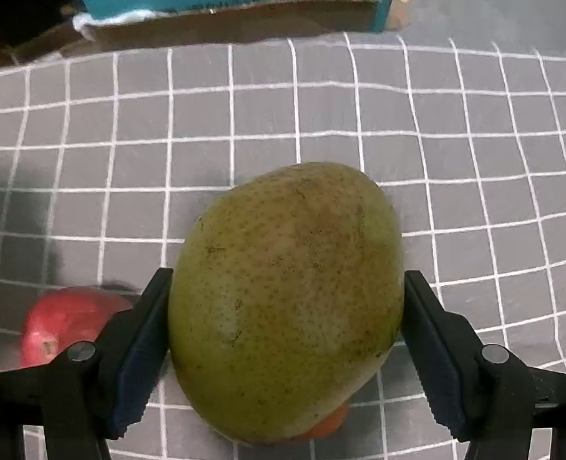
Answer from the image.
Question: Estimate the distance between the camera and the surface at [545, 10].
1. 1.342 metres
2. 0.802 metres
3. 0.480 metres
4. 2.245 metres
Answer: 2

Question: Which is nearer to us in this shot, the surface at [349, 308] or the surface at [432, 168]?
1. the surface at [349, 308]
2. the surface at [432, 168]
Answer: 1

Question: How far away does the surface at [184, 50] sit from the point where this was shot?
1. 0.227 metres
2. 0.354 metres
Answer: 1

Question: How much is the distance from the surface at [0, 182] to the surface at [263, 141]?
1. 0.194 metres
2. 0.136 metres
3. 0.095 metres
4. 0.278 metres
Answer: 1

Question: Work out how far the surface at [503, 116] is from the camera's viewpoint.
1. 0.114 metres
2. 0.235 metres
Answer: 2

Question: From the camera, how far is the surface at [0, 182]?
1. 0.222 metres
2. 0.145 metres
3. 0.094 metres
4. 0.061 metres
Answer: 1

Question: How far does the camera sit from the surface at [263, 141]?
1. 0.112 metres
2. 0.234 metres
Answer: 2

